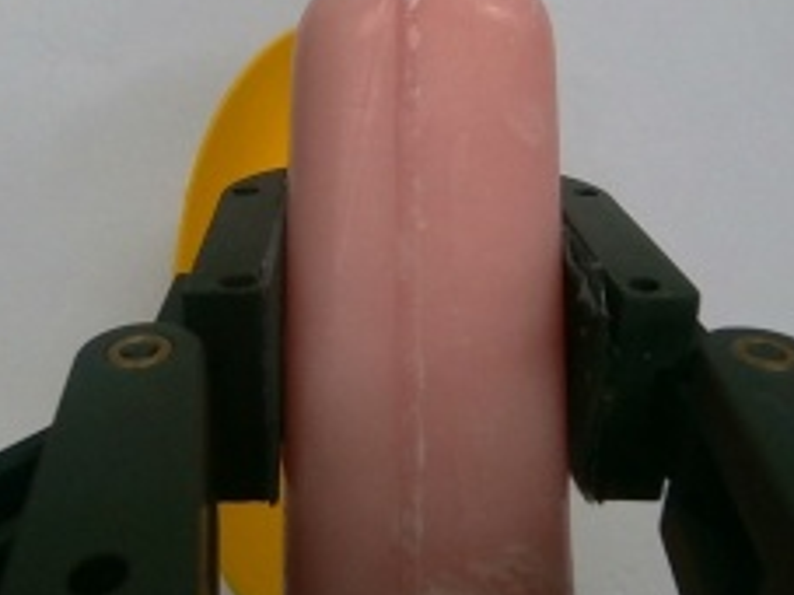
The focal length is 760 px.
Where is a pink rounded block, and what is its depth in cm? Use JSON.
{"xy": [424, 428], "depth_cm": 7.0}
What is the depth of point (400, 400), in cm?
7.1
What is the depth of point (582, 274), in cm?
8.2
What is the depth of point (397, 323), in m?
0.072
